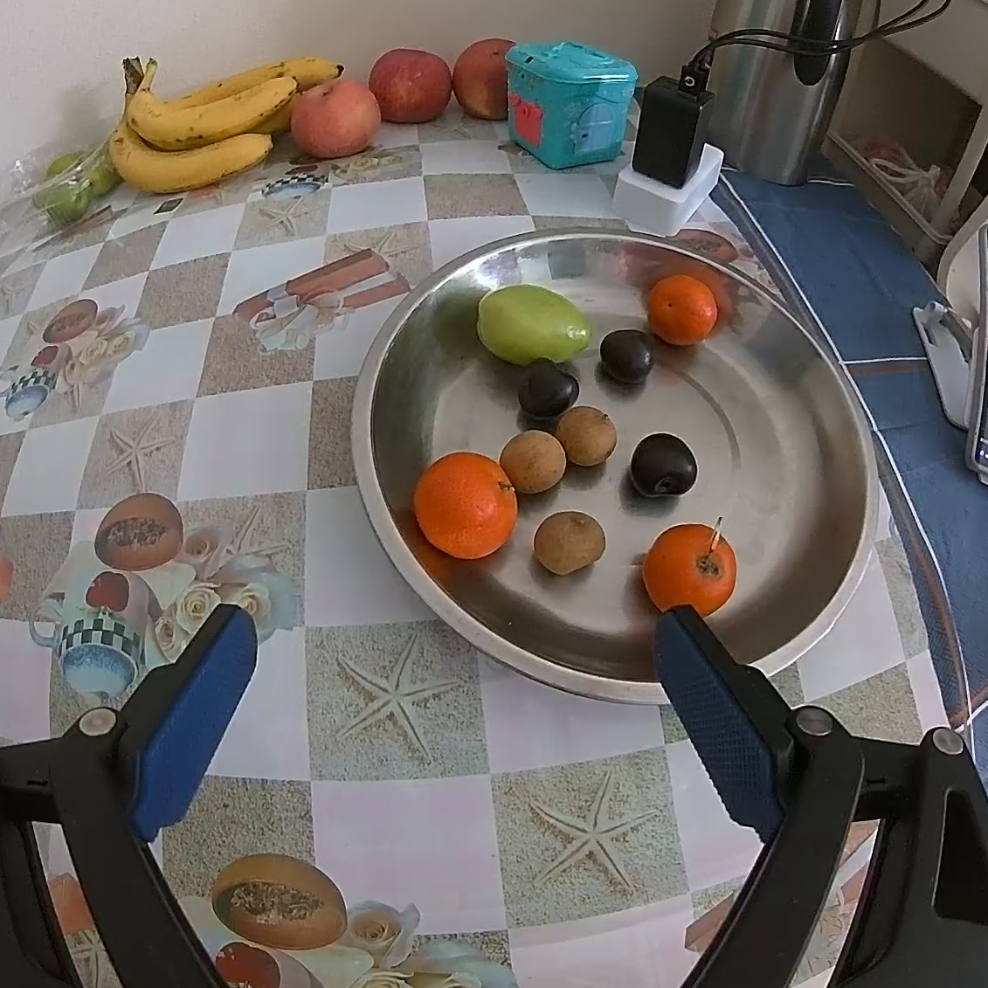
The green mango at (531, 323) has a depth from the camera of 0.233 m.
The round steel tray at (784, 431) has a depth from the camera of 0.231 m.
